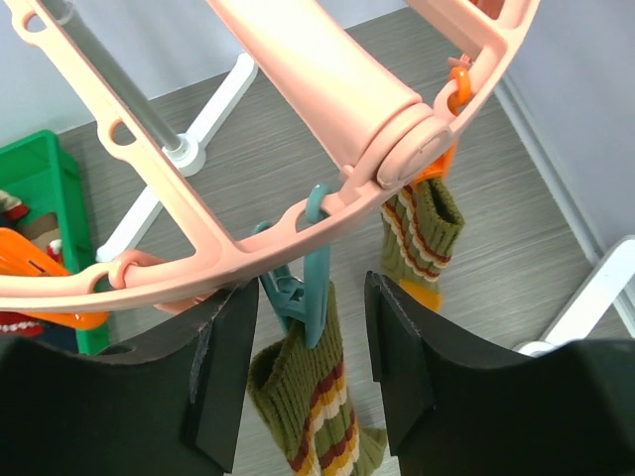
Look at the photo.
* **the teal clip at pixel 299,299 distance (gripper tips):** 8 millimeters
